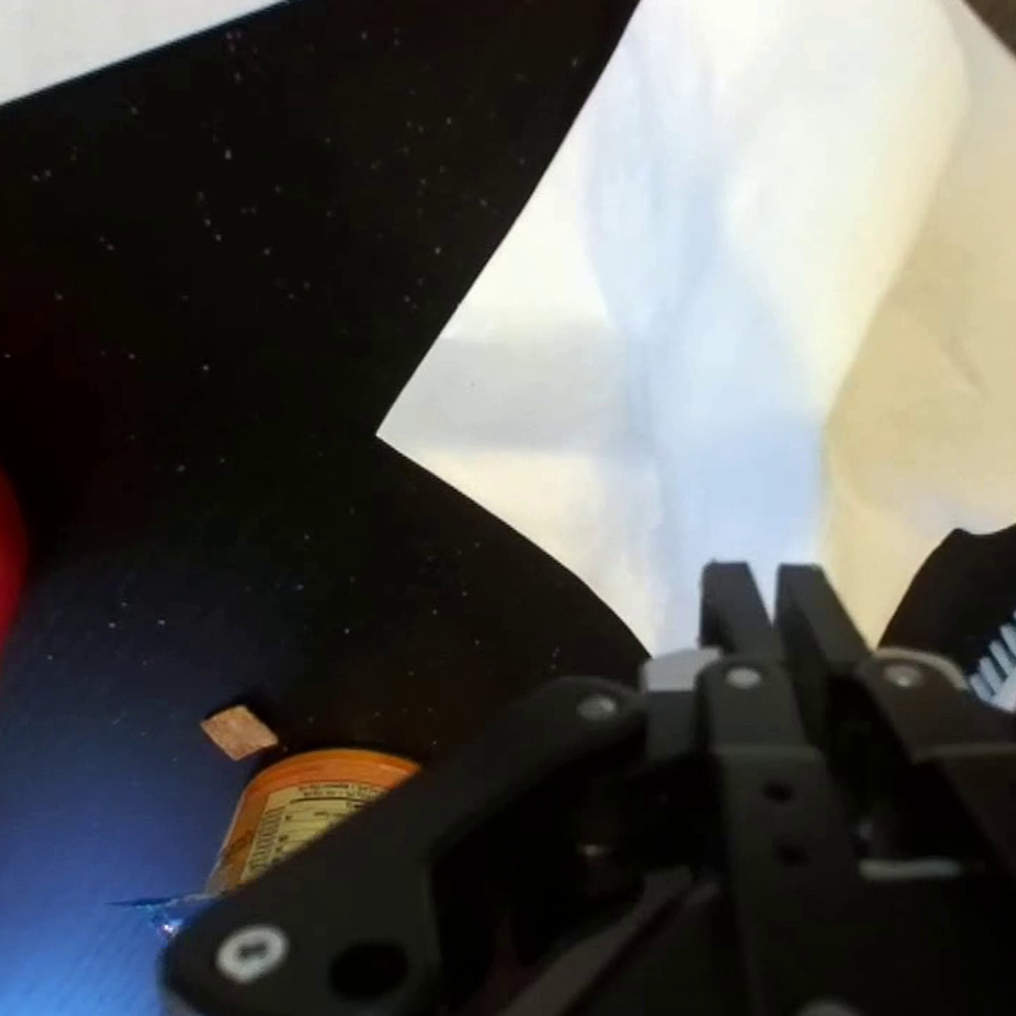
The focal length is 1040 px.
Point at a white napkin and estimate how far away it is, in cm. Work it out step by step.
Pixel: (925, 254)
Edges: (584, 582), (1004, 48)
Apparent span = √((1004 − 584)² + (582 − 48)²) = 679 px
Physical span ≈ 16.6 cm
Distance = focal length × physical span / apparent span = 1040 × 16.6 / 679 = 25.4 cm
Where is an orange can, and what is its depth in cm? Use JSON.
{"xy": [321, 783], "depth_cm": 32.2}
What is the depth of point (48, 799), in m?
0.354
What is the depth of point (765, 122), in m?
0.216
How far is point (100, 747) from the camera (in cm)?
34.0
